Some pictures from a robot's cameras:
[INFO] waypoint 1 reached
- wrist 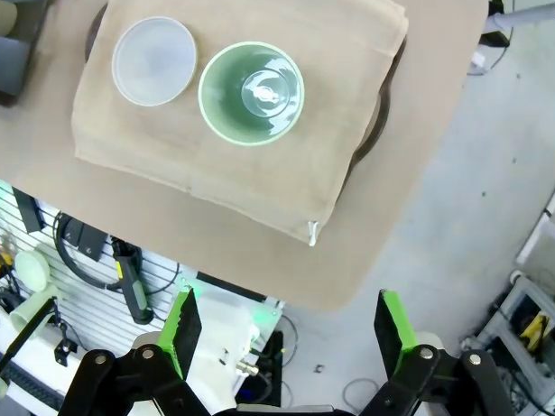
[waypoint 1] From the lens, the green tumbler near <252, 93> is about 36.6 centimeters away.
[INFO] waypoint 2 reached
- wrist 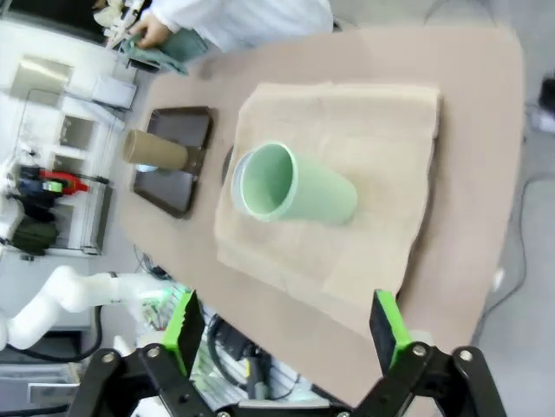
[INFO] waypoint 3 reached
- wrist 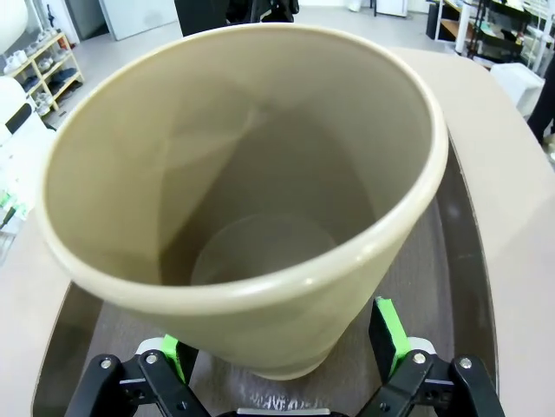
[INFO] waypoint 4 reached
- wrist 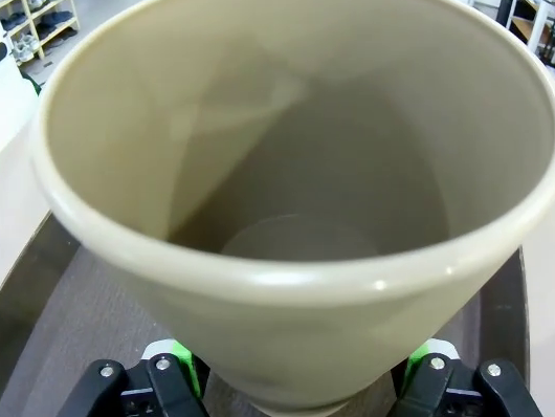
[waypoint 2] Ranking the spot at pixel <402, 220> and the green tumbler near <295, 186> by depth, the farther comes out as the spot at pixel <402, 220>.
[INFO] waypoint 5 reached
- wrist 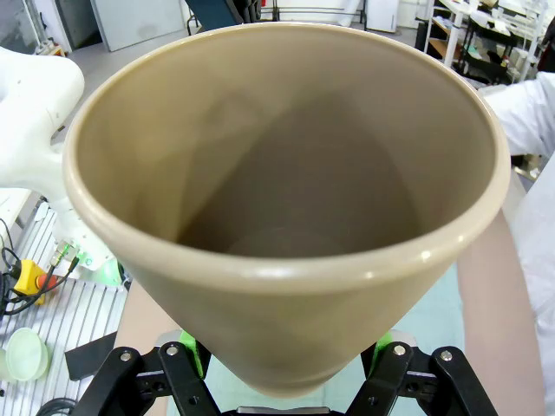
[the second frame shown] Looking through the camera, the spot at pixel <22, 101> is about 268.8 centimeters away.
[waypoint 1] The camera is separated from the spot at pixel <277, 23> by 37.3 centimeters.
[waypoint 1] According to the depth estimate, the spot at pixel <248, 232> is 48.2 centimeters from the camera.
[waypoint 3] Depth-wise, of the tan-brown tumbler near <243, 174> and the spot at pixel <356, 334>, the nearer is the tan-brown tumbler near <243, 174>.
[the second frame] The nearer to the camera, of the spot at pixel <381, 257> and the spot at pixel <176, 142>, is the spot at pixel <381, 257>.
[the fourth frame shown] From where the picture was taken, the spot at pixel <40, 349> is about 17.9 centimeters away.
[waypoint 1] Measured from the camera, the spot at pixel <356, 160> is 43.3 centimeters away.
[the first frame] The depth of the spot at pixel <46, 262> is 67.5 centimeters.
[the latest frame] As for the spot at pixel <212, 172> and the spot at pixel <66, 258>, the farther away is the spot at pixel <66, 258>.
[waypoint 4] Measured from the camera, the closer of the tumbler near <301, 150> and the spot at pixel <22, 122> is the tumbler near <301, 150>.
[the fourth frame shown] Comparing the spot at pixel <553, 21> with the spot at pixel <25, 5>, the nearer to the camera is the spot at pixel <553, 21>.
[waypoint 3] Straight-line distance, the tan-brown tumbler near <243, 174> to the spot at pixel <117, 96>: 6.6 centimeters.
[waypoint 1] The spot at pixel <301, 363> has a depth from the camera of 155.7 centimeters.
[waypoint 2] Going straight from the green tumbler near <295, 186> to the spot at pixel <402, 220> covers 16.8 centimeters.
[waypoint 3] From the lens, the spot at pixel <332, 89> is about 10.7 centimeters away.
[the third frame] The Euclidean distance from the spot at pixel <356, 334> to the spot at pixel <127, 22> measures 429.9 centimeters.
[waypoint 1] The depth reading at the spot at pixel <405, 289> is 137.0 centimeters.
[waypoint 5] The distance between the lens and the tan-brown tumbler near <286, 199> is 14.2 centimeters.
